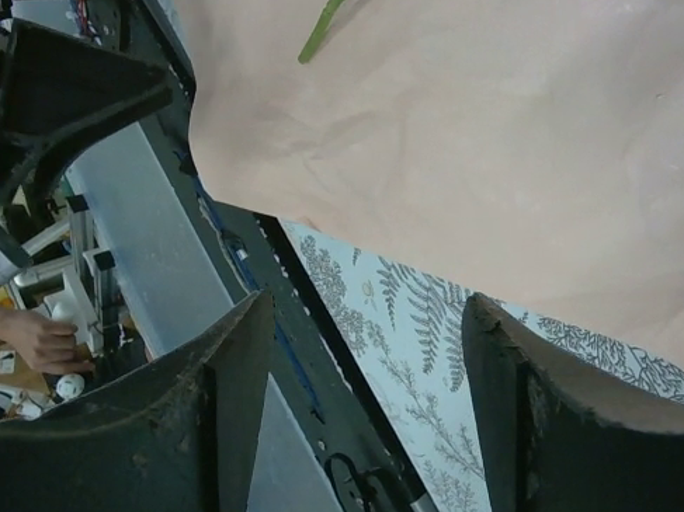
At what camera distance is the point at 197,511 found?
0.087m

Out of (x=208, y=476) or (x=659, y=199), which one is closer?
(x=208, y=476)

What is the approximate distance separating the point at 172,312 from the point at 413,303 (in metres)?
0.469

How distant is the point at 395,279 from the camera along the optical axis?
0.286 m

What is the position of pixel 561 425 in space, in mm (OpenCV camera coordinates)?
(30, 23, 73)

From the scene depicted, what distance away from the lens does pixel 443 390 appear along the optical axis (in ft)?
0.937

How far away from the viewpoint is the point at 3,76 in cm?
30.3

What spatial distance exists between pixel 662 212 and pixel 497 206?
64 mm

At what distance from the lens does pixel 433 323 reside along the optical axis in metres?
0.273

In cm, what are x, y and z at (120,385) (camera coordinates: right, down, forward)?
(-3.5, 2.1, 9.0)

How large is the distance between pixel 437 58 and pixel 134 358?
91.5cm

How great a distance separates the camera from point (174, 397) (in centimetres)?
8.2

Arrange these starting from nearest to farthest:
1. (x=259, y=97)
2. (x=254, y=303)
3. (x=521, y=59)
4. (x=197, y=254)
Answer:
(x=254, y=303) < (x=521, y=59) < (x=259, y=97) < (x=197, y=254)

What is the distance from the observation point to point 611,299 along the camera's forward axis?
0.185 m

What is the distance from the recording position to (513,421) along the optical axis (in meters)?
0.098

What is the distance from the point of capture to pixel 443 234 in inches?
9.63

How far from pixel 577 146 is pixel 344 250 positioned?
6.45 inches

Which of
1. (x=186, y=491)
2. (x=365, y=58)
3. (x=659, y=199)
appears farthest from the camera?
(x=365, y=58)

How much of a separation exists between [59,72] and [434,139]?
22.0 centimetres

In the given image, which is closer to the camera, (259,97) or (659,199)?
(659,199)

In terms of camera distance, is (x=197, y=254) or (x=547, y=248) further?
(x=197, y=254)

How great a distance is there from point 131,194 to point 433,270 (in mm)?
486

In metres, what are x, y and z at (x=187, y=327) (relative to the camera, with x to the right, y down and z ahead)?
(-0.176, 0.082, 0.643)
